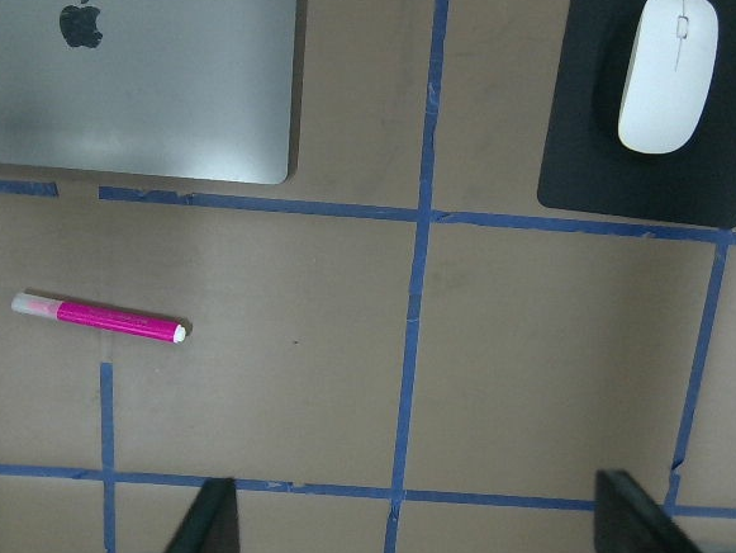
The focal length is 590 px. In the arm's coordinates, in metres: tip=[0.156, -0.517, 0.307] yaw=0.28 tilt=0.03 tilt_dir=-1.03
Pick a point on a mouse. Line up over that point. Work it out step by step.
Mouse: pixel (674, 50)
Spot straight below the gripper: (381, 292)
Gap right in the picture ≈ 0.207 m
Gap up in the picture ≈ 0.174 m
Picture right, in the arm's axes = (cos(yaw), sin(yaw)) = (cos(0.28), sin(0.28)) = (0.961, 0.276)
Picture up, in the arm's axes = (-sin(yaw), cos(yaw)) = (-0.276, 0.961)
Move = gap right × picture right + gap up × picture up = 0.207 × (0.961, 0.276) + 0.174 × (-0.276, 0.961) = (0.151, 0.224) m
Target = tip + move = (0.156, -0.517) + (0.151, 0.224) = (0.307, -0.293) m
Distance to move = √(0.151² + 0.224²) = 0.270 m
Lined up to begin with (within 0.02 m)? 0.270 ≥ 0.02, so no
